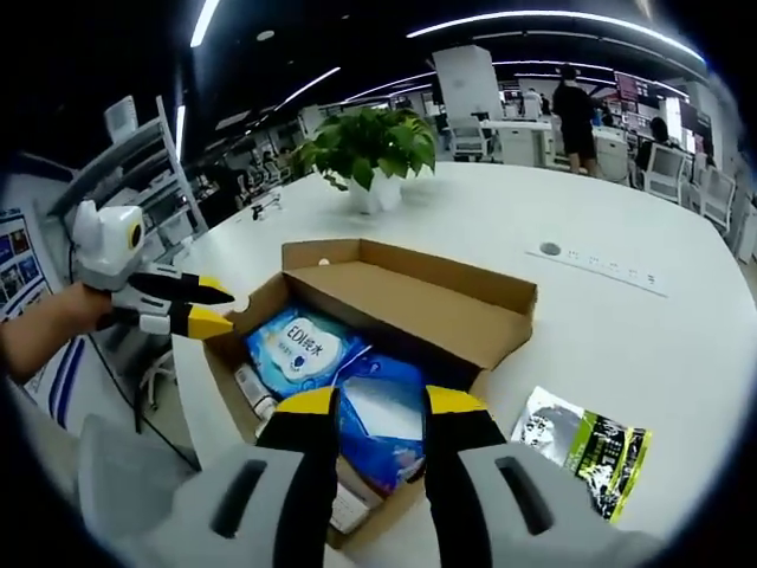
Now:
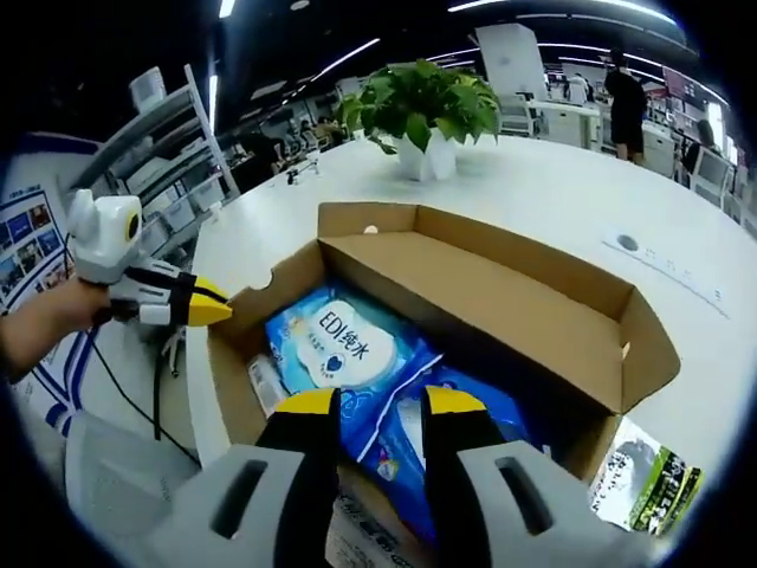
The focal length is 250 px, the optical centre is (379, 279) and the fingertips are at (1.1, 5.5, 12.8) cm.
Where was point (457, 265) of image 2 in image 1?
[388, 285]
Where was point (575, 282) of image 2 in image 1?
[486, 289]
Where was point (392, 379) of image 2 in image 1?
[337, 365]
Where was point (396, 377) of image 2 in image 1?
[339, 363]
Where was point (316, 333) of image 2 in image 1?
[285, 342]
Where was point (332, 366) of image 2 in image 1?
[298, 363]
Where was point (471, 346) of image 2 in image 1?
[397, 340]
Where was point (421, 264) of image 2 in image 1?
[359, 287]
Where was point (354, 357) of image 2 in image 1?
[312, 355]
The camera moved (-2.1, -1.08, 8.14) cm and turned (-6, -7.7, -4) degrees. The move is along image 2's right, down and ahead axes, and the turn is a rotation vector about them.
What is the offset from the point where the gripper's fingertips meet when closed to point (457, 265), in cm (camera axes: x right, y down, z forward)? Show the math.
Same point in image 1: (388, 285)
Lens distortion: too large to triangulate
Depth by eye ≈ 22.9 cm
Right of the camera ≈ 7.4 cm
Down from the camera ≈ -1.3 cm
Offset = (right, down, depth) − fingertips = (7.4, -1.3, 22.9) − (1.1, 5.5, 12.8) = (6.3, -6.8, 10.1) cm
Is that point where the fingertips would close? no
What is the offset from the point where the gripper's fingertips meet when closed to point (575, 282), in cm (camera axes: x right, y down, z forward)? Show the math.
Same point in image 1: (486, 289)
Lens distortion: too large to triangulate
Depth by eye ≈ 19.0 cm
Right of the camera ≈ 19.4 cm
Down from the camera ≈ 0.2 cm
Offset = (right, down, depth) − fingertips = (19.4, 0.2, 19.0) − (1.1, 5.5, 12.8) = (18.3, -5.3, 6.2) cm
Is that point where the fingertips would close? no
